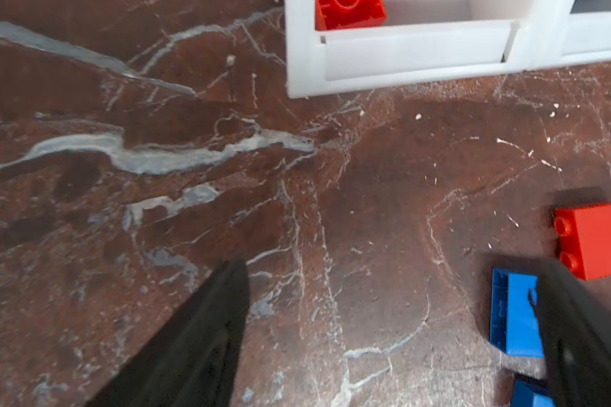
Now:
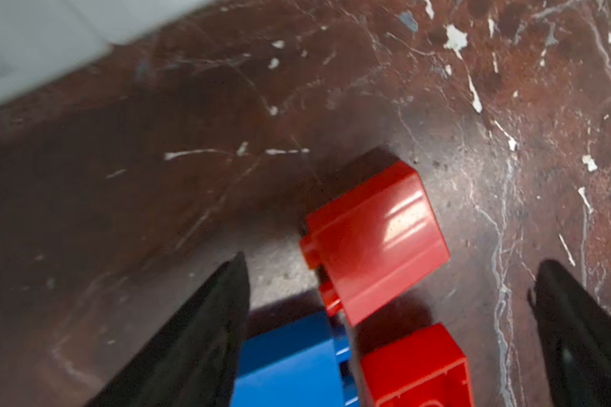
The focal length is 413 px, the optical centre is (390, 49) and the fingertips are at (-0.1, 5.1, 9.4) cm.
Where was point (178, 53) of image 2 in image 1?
[512, 90]
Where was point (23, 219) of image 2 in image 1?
[433, 141]
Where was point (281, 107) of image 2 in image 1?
[552, 139]
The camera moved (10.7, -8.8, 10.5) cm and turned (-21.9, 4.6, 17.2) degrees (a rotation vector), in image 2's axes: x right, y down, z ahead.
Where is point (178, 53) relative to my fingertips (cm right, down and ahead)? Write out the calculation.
Same point in image 1: (512, 90)
Lens distortion: small
Without the rotation = (512, 90) rotated by (21.9, -4.6, -17.2) degrees = (465, -103)
Disparity in x = 465 - 178 = 287 px
Pixels from centre = 465 - 390 = 75 px
Depth = (focal length * move right - pixels from centre * move ahead) / disparity = (413 * 10.7 - 75 * 10.5) / 287 = (4419.1 - 787.5) / 287 = 3631.6 / 287 = 12.7 cm
Right of the camera = (x - centre x) * depth / focal length = (178 - 390) * 12.7 / 413 = -6.5 cm
Down from the camera = (y - centre y) * depth / focal length = (53 - 49) * 12.7 / 413 = 0.1 cm
From the fingertips = (right, down, depth) - fingertips = (-6.5, 0.1, 12.7) - (-0.1, 5.1, 9.4) = (-6.4, -5.0, 3.3) cm
Between the fingers? no
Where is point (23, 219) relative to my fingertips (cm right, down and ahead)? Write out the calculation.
Same point in image 1: (433, 141)
Lens distortion: small
Without the rotation = (433, 141) rotated by (21.9, -4.6, -17.2) degrees = (401, -28)
Disparity in x = 401 - 23 = 378 px
Pixels from centre = 401 - 390 = 11 px
Depth = (focal length * move right - pixels from centre * move ahead) / disparity = (413 * 10.7 - 11 * 10.5) / 378 = (4419.1 - 115.5) / 378 = 4303.6 / 378 = 11.4 cm
Right of the camera ~ -10.2 cm
Down from the camera ~ 4.4 cm
From the fingertips = (right, down, depth) - fingertips = (-10.2, 4.4, 11.4) - (-0.1, 5.1, 9.4) = (-10.1, -0.7, 2.0) cm
Between the fingers? no
